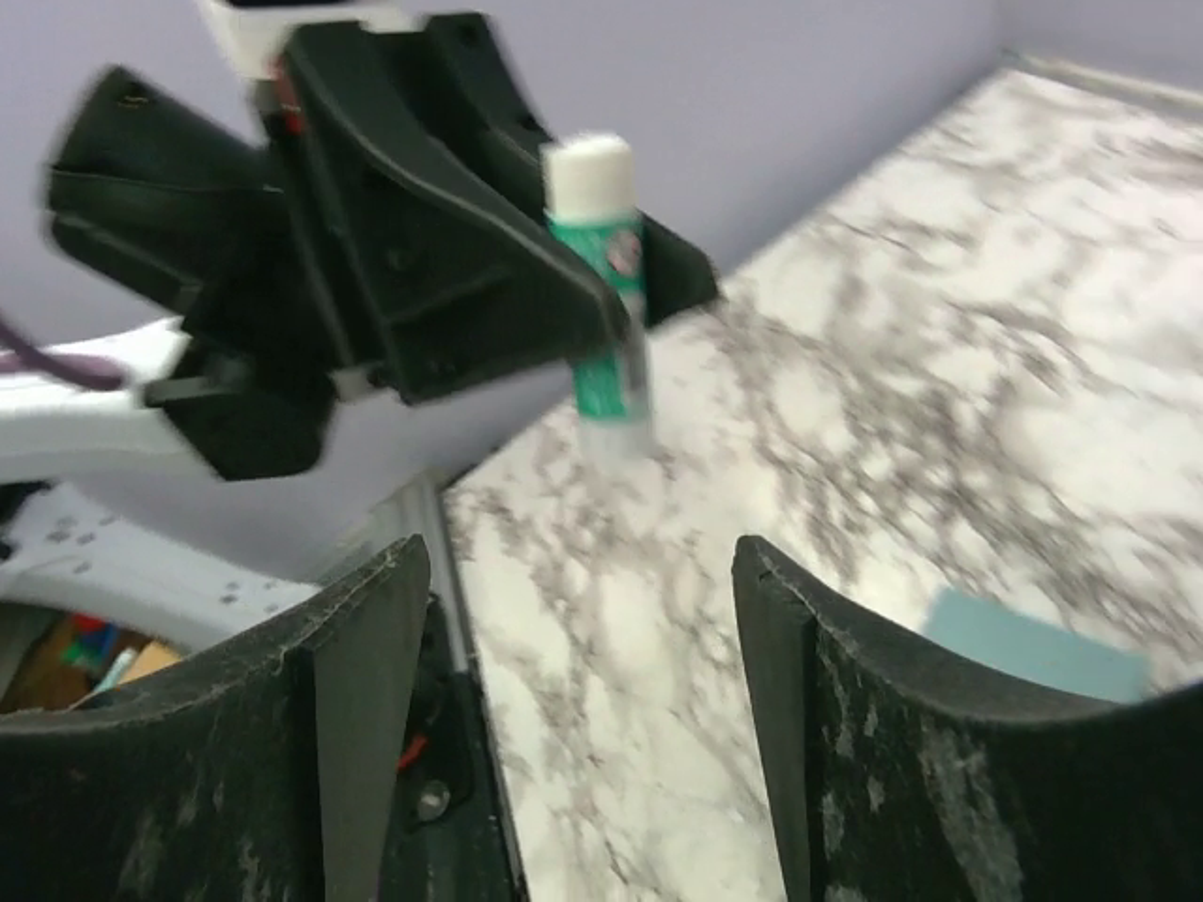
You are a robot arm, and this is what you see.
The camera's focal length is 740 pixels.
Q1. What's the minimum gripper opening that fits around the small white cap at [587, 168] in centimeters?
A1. 1.8 centimeters.

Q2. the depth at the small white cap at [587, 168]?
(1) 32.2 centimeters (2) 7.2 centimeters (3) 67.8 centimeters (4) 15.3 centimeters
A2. 4

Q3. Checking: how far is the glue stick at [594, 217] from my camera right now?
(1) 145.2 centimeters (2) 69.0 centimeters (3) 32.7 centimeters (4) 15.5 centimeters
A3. 4

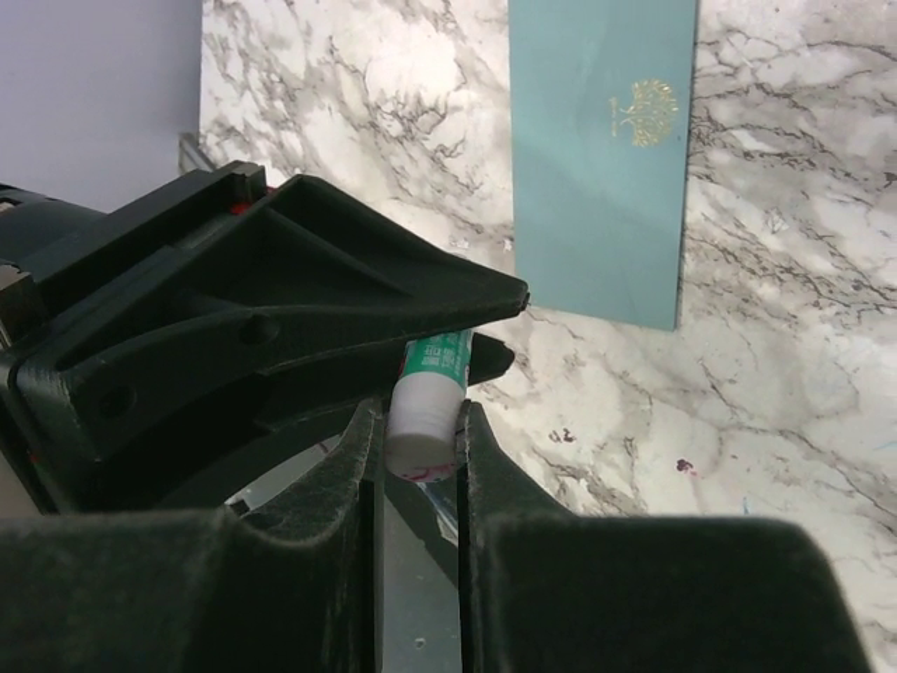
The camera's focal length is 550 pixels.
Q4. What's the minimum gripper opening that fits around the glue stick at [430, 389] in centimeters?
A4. 1.7 centimeters.

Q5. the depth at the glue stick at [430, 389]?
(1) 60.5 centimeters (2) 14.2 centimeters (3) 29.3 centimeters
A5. 2

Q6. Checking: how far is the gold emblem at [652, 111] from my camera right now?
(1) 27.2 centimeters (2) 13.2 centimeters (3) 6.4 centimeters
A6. 1

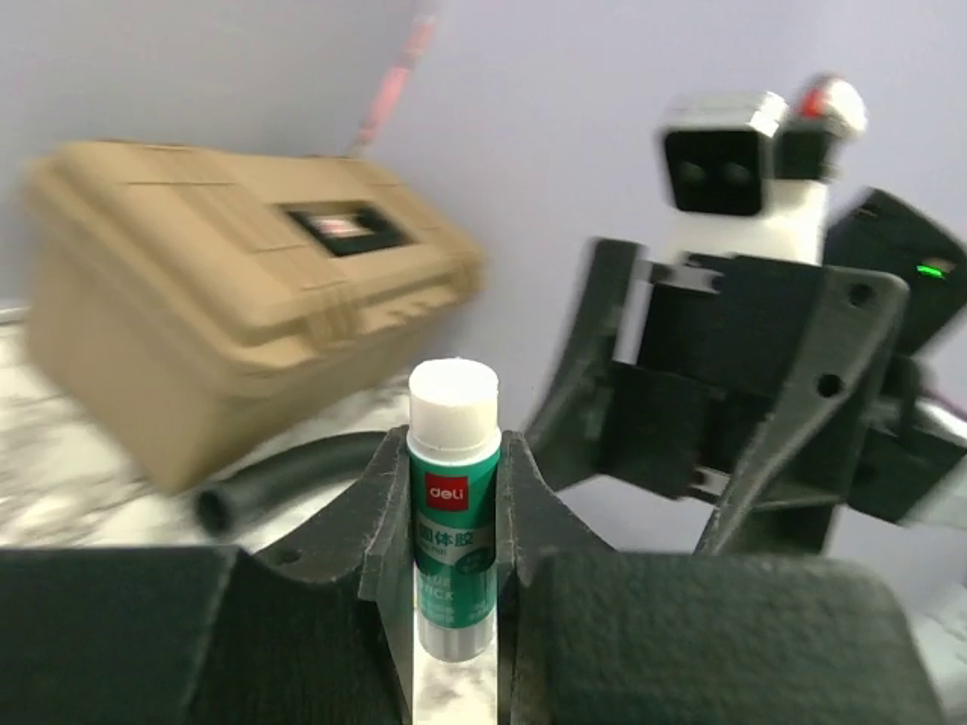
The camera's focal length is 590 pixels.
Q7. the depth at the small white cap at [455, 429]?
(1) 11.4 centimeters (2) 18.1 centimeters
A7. 1

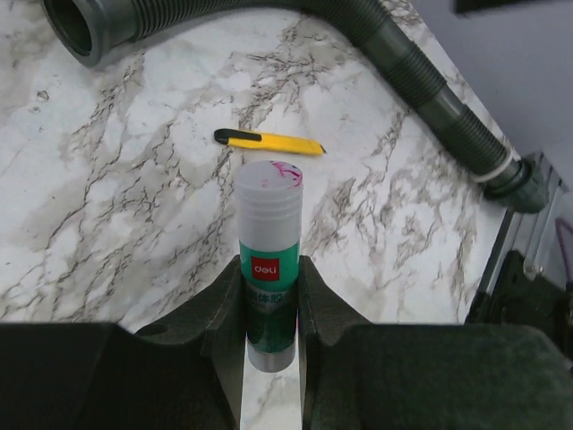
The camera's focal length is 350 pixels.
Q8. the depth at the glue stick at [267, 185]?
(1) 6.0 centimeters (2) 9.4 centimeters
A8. 2

